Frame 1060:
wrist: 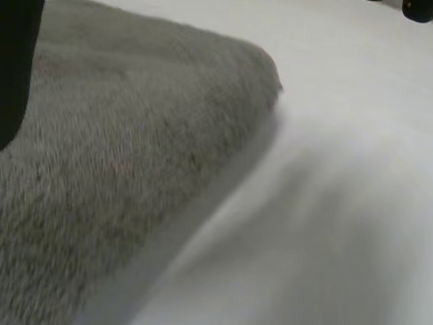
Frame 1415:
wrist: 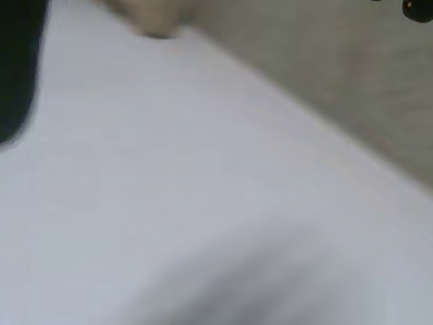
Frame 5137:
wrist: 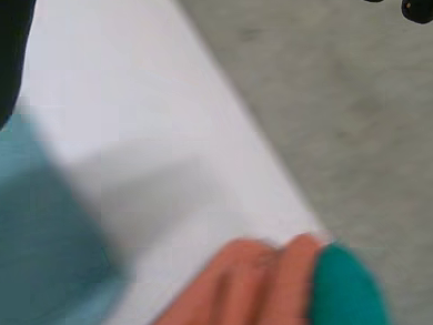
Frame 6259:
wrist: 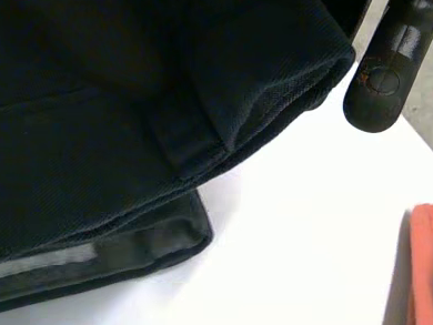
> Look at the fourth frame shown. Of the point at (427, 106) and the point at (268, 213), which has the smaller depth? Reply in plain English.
Measured from the camera, the closer of the point at (427, 106) and the point at (268, 213) is the point at (268, 213).
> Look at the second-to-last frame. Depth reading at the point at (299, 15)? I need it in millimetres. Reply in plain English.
The image puts the point at (299, 15) at a depth of 600 mm.
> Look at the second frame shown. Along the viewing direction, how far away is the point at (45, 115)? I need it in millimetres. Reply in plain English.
The point at (45, 115) appears at a camera distance of 378 mm.
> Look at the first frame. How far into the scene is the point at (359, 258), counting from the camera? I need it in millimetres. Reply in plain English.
In camera coordinates, the point at (359, 258) has a depth of 211 mm.
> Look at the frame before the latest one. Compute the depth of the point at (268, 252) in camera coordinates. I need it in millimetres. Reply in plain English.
The point at (268, 252) is at a depth of 417 mm.
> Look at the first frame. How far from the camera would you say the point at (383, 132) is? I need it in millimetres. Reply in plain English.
Along the camera's viewing axis, the point at (383, 132) is 306 mm out.
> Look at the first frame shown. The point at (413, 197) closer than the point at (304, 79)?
yes
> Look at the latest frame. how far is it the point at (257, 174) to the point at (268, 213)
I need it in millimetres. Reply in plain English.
A straight line from the point at (257, 174) to the point at (268, 213) would be 26 mm long.
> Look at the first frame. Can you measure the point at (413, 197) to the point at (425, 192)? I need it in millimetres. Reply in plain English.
A straight line from the point at (413, 197) to the point at (425, 192) would be 12 mm long.
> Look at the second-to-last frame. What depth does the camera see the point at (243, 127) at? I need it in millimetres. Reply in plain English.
Seen from the camera, the point at (243, 127) lies at a depth of 639 mm.
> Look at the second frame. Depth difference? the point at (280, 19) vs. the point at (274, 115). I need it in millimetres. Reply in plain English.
Relative to the point at (274, 115), the point at (280, 19) is further back by 96 mm.
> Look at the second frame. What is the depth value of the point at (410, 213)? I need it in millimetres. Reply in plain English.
The point at (410, 213) appears at a camera distance of 508 mm.
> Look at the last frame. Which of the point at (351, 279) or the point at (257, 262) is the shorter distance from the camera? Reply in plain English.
The nearer to the camera, of the point at (351, 279) and the point at (257, 262), is the point at (257, 262).
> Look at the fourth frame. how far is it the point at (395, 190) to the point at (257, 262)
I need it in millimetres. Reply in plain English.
distance from the point at (395, 190) to the point at (257, 262) is roughly 232 mm
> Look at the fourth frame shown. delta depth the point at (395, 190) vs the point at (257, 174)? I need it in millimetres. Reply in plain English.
The distance from the camera to the point at (395, 190) minus the distance to the point at (257, 174) comes out to 136 mm.
